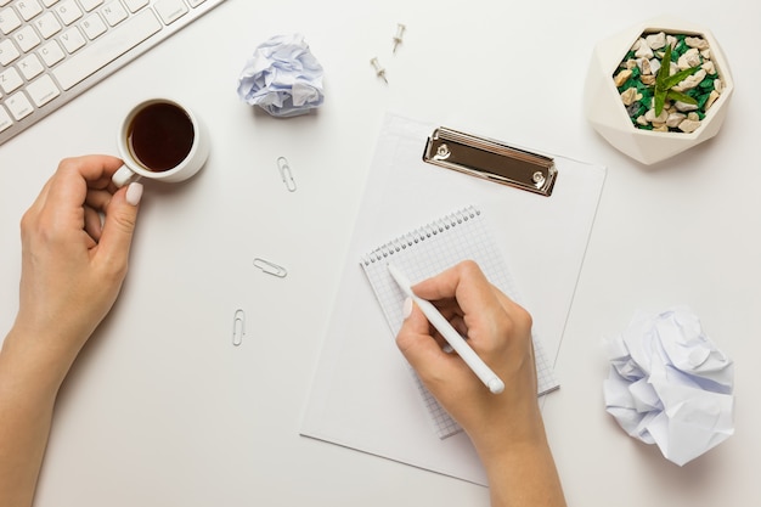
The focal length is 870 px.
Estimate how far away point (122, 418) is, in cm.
66.4
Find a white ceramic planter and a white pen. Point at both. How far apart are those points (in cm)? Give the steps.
White ceramic planter: at (615, 111), depth ≈ 62.5 cm
White pen: at (450, 334), depth ≈ 60.5 cm
Gap in the image plane ≈ 19.8 cm
Depth gap = 62.5 − 60.5 = 2.0 cm
Total distance = √(gap in the image plane² + depth gap²) = √(19.8² + 2.0²) = 19.9 cm
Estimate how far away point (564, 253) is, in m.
0.662
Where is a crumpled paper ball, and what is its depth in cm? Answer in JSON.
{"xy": [670, 384], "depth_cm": 62.1}
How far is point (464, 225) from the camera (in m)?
0.662
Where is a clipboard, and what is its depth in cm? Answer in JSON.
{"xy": [361, 330], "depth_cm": 66.2}
